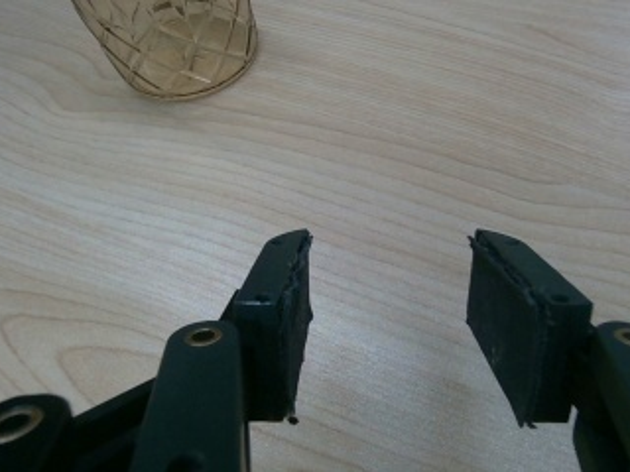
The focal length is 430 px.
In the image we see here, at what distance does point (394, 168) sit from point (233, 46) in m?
0.096

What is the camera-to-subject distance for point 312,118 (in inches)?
7.55

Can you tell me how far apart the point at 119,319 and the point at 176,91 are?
0.109 m

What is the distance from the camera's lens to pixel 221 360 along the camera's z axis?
0.064 meters

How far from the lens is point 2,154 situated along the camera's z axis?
0.205m

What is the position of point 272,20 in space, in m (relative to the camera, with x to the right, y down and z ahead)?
(-0.022, -0.117, 0.234)

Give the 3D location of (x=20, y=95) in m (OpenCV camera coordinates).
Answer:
(-0.145, -0.070, 0.226)

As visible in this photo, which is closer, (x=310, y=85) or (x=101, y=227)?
(x=101, y=227)

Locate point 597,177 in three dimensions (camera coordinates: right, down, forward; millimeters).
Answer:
(110, -23, 156)

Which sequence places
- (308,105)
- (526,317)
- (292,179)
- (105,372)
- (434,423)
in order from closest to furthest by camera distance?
(526,317)
(434,423)
(105,372)
(292,179)
(308,105)

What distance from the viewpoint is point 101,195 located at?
18.4cm

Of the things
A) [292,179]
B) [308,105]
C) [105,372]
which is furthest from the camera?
[308,105]

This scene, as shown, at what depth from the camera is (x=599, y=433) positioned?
6.1cm

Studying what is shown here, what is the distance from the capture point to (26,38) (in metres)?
0.251

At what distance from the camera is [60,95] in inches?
8.74

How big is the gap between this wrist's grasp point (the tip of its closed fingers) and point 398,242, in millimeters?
45

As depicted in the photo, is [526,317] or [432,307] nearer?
[526,317]

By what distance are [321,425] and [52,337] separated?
98 millimetres

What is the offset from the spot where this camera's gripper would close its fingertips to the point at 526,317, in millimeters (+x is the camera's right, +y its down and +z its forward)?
(18, 8, -39)

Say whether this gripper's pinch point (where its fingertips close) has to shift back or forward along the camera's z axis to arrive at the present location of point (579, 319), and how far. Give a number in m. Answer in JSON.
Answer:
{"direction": "back", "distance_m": 0.045}

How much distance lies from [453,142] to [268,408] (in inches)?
5.40

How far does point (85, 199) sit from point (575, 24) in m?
0.244

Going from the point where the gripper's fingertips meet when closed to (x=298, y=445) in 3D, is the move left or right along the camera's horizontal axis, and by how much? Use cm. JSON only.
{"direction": "left", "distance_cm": 2.4}

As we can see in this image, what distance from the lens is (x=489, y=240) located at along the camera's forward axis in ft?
0.298

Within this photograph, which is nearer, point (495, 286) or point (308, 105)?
point (495, 286)

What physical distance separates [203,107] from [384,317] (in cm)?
13.2

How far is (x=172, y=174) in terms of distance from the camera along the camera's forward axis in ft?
0.609
